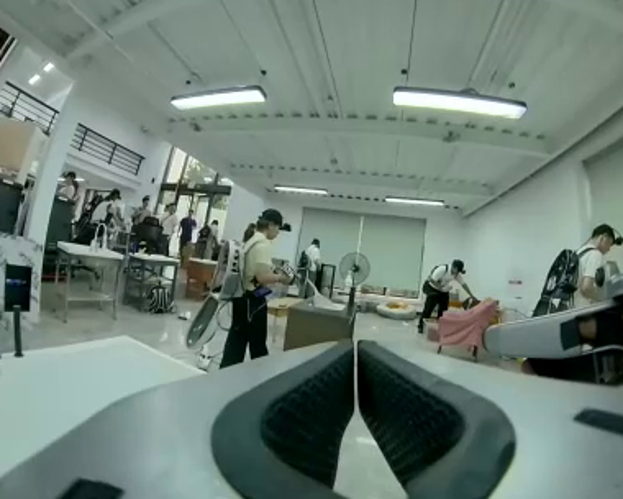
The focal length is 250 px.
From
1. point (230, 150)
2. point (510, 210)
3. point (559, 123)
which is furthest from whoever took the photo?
point (230, 150)

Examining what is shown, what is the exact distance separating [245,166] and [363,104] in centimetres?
328.0

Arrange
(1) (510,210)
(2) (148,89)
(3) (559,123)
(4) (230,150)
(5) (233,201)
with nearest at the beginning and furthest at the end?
1. (3) (559,123)
2. (2) (148,89)
3. (1) (510,210)
4. (4) (230,150)
5. (5) (233,201)

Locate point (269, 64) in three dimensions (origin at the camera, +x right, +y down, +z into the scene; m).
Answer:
(-0.473, -1.807, 2.077)

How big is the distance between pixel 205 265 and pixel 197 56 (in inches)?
144.99

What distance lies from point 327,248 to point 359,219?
880 millimetres

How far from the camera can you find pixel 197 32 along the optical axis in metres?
1.708

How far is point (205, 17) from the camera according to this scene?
5.005 feet

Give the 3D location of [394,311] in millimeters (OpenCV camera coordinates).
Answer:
(1719, 1333, 4987)

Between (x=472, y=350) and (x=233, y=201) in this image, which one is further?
(x=233, y=201)

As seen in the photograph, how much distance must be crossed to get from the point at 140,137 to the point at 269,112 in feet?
13.761

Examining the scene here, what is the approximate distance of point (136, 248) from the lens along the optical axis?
3650mm

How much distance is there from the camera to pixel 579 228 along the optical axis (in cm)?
181.4

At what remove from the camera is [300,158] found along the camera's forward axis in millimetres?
4420

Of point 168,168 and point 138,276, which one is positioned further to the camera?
point 168,168

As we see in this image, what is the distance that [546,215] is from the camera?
2443 millimetres

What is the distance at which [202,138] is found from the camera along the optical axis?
4.146 meters

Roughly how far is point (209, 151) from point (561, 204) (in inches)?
231.02

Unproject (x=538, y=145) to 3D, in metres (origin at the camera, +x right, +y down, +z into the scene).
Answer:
(2.812, -1.271, 2.136)

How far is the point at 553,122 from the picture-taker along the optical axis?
5.711ft

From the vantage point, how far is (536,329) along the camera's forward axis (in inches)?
4.92

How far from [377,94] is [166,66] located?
2420 millimetres

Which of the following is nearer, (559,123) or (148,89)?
(559,123)
